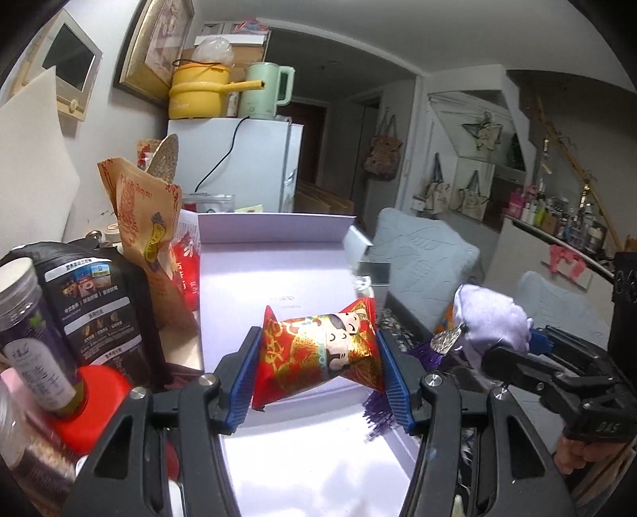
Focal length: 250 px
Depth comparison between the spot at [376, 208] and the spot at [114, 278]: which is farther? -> the spot at [376, 208]
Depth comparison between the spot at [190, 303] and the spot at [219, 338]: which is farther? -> the spot at [190, 303]
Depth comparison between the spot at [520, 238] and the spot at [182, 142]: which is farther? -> the spot at [520, 238]
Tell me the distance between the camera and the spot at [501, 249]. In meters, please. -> ~1.368 metres
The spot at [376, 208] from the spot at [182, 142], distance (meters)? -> ~1.954 metres
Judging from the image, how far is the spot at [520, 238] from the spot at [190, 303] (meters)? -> ~1.812 metres
